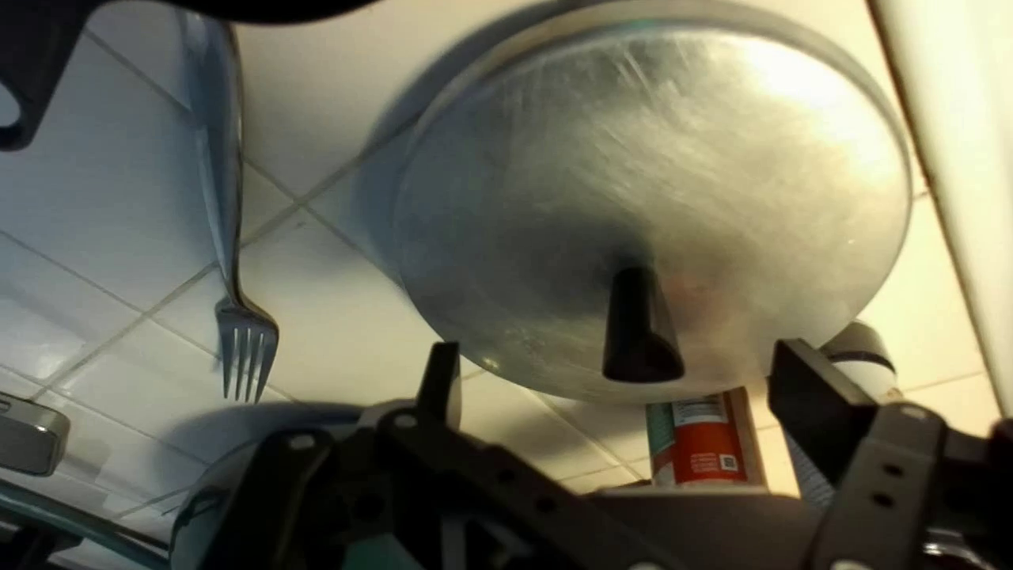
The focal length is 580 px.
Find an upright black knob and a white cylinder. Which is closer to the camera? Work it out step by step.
Upright black knob: pixel (643, 332), depth ≈ 15.5 cm
White cylinder: pixel (864, 367), depth ≈ 21.3 cm
Depths: 15.5 < 21.3
Answer: upright black knob
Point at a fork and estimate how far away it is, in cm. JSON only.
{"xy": [231, 237], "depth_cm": 20.6}
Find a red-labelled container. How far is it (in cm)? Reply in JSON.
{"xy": [707, 448], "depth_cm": 23.1}
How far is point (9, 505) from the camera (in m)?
0.30
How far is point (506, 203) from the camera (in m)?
0.16
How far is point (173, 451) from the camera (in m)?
0.36
